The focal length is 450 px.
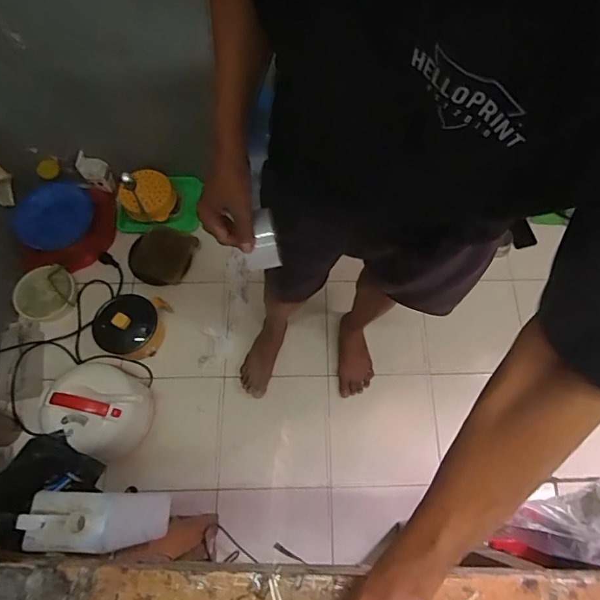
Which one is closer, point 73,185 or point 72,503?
point 72,503

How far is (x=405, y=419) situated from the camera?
125.6 centimetres

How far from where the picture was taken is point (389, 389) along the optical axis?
4.208 feet

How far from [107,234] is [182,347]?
1.547 feet

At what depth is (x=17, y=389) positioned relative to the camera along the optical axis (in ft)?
4.090

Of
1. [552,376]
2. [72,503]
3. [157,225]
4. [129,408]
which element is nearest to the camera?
[552,376]

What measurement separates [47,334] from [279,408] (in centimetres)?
69.7

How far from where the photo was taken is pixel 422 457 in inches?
47.64

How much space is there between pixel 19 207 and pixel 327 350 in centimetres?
97.1

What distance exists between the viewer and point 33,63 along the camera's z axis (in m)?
1.191

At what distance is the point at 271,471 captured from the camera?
121.4 cm

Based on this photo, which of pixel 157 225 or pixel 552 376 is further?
pixel 157 225

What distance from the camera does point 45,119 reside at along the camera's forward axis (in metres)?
1.257

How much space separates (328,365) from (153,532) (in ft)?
2.461

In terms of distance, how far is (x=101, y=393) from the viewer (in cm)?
109.5

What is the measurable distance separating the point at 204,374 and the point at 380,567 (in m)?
0.993

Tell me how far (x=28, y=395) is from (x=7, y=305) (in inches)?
10.23

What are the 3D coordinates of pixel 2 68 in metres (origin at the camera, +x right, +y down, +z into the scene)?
(-0.714, -0.557, 1.135)

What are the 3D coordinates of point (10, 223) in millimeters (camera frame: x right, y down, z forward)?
(-810, -213, 1320)

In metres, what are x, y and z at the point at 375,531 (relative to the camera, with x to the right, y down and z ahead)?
(0.194, 0.588, 1.143)

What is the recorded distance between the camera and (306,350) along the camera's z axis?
4.363 ft

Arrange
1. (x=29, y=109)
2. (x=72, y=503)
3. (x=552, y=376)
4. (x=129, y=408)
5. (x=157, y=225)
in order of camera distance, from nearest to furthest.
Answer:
1. (x=552, y=376)
2. (x=72, y=503)
3. (x=129, y=408)
4. (x=29, y=109)
5. (x=157, y=225)

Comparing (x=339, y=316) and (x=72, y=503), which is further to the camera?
(x=339, y=316)
